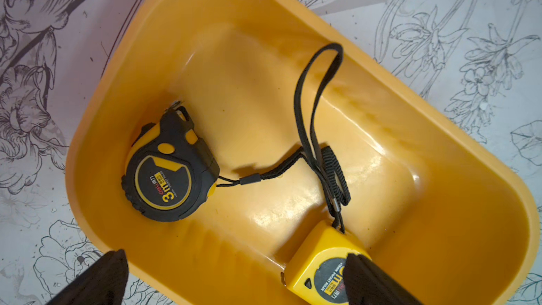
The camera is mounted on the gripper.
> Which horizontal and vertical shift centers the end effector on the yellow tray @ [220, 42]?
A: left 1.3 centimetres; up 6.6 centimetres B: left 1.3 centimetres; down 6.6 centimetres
A: left 1.3 centimetres; up 6.6 centimetres
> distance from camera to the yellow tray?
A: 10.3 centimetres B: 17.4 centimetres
B: 17.4 centimetres
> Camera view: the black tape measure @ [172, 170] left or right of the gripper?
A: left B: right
A: left
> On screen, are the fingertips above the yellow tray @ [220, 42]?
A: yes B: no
B: no
